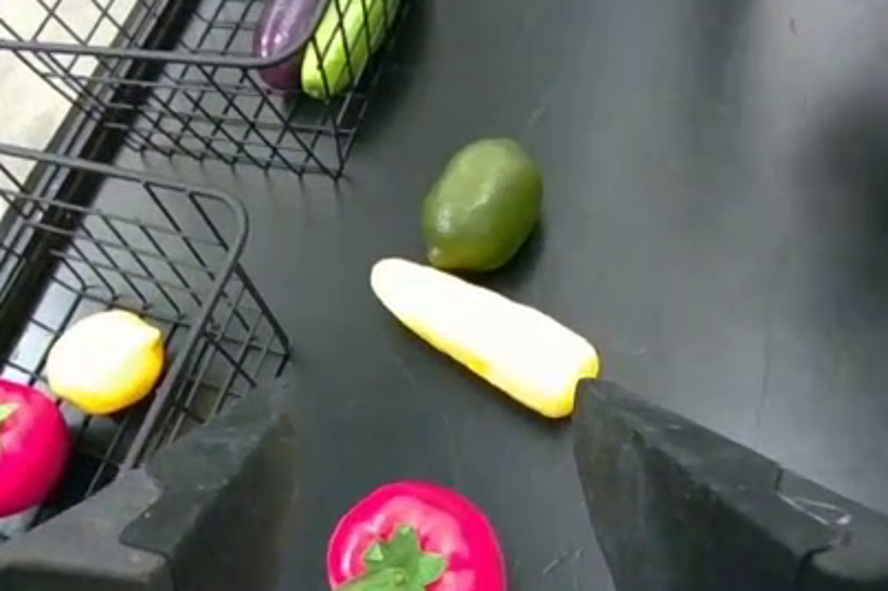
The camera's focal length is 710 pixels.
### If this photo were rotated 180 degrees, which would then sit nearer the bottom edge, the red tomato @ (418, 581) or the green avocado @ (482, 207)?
the green avocado

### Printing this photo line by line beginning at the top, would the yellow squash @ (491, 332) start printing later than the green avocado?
yes

